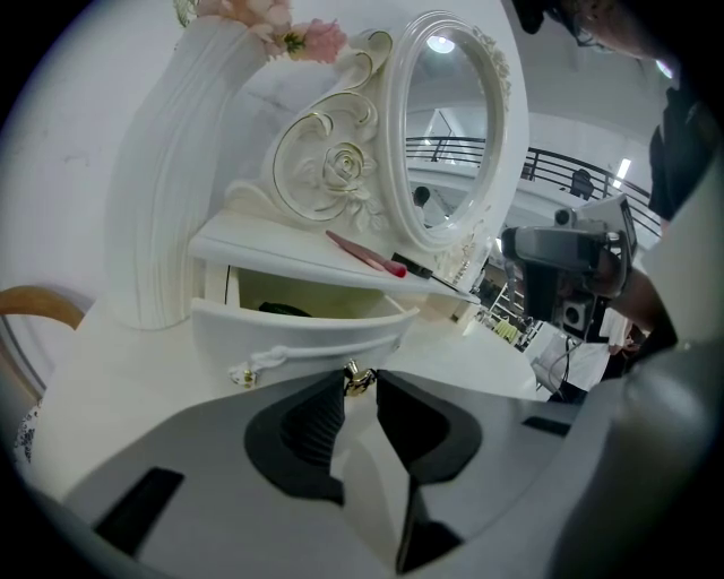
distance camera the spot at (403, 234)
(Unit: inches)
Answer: It's about 12.9 inches away.
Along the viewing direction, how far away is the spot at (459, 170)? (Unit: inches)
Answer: Close to 110.3 inches.
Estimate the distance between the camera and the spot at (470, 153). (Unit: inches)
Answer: Approximately 115.6 inches.
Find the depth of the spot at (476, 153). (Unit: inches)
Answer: 111.5 inches.
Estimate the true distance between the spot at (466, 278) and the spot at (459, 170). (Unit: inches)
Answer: It comes to 146.4 inches.
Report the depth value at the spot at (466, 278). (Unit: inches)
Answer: 20.3 inches, roughly.
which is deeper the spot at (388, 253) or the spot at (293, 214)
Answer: That would be the spot at (388, 253).
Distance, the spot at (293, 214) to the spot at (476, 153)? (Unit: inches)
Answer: Roughly 190.4 inches in a straight line.
